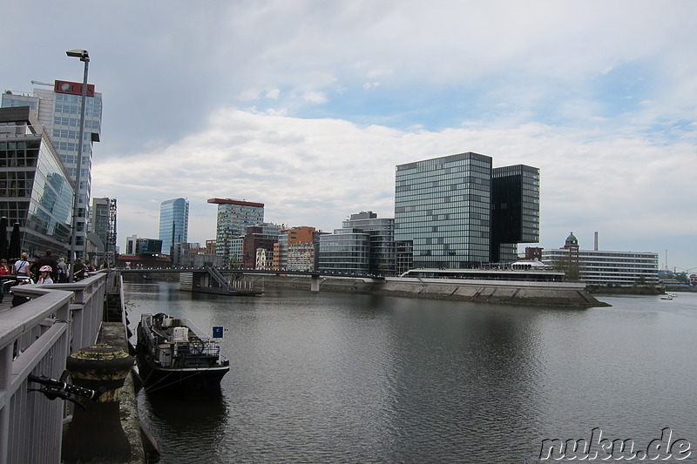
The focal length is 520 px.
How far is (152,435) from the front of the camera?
78.2ft

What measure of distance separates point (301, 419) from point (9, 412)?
2355cm

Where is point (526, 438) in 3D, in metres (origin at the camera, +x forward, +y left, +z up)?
(26.20, -8.97, -10.39)

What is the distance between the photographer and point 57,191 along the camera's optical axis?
74062 mm

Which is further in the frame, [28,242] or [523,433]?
[28,242]

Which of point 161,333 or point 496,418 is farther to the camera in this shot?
point 161,333

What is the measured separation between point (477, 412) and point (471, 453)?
248 inches

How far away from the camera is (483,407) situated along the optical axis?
101 feet

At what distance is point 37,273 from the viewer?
22828 millimetres

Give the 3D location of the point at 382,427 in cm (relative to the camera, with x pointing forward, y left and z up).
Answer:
(2694, -178, -1014)

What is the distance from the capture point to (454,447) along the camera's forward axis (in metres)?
24.3

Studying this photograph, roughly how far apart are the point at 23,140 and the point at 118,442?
5946 cm

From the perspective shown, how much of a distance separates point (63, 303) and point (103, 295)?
31237mm

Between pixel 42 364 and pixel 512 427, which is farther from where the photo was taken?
pixel 512 427

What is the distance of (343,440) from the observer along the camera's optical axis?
82.1 feet

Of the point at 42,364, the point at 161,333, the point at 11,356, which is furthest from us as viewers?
the point at 161,333

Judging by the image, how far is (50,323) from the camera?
8.11 meters

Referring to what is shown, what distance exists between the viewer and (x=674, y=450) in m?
24.9

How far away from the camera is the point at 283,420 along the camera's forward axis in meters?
27.2

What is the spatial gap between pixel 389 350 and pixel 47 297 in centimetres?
4463

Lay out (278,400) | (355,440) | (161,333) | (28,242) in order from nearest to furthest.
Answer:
1. (355,440)
2. (278,400)
3. (161,333)
4. (28,242)

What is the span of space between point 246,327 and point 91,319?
45357 millimetres

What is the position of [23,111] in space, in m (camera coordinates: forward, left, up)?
(65.56, 40.86, 15.14)
